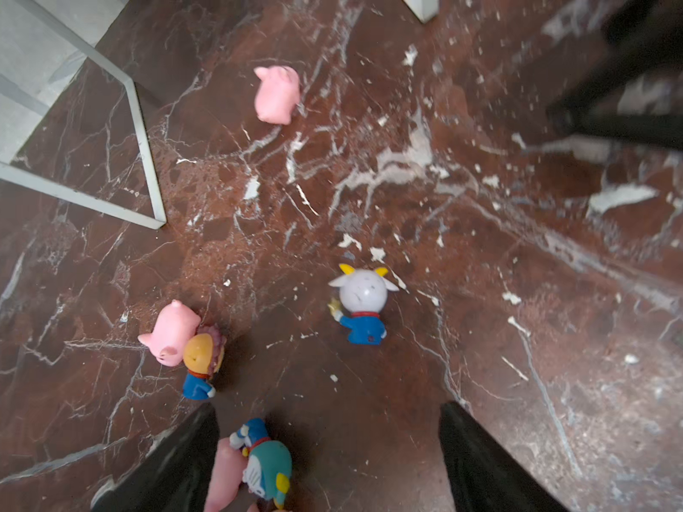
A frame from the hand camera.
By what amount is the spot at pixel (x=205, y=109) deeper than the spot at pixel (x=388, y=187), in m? 0.079 meters
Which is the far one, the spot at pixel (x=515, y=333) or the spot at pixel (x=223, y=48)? the spot at pixel (x=223, y=48)
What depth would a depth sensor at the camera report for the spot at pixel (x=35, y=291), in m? 0.328 meters
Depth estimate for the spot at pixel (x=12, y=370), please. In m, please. 0.314 meters
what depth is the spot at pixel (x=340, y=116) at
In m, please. 0.230 meters
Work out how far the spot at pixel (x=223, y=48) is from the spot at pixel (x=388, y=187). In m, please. 0.238 meters
